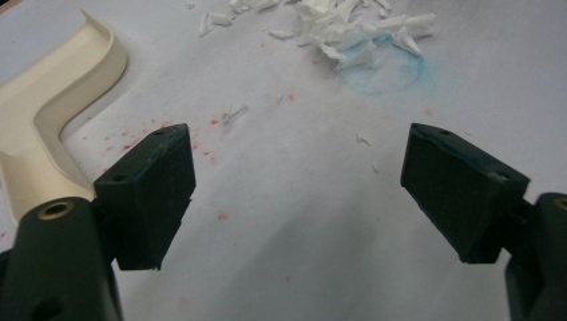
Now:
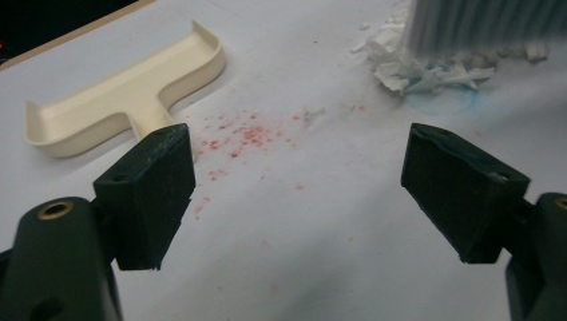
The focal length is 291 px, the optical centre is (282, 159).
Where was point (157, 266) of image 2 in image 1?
on the gripper
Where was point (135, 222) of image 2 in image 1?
on the gripper
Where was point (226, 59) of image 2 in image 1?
[129, 55]
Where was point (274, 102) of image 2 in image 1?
[188, 104]
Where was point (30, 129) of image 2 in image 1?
out of view
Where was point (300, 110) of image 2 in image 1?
[218, 110]
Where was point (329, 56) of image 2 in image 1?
[250, 35]
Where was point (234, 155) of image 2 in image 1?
hidden
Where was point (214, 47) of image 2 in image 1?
[107, 40]
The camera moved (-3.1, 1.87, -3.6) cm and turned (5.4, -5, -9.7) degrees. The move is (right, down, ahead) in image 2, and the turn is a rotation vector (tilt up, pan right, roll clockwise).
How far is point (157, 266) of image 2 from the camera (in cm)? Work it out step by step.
Same point in image 1: it moves with the camera, so can't triangulate
Depth by eye ≈ 7.7 cm
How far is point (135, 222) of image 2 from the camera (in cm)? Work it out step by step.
Same point in image 1: it moves with the camera, so can't triangulate
Depth by eye ≈ 7.1 cm
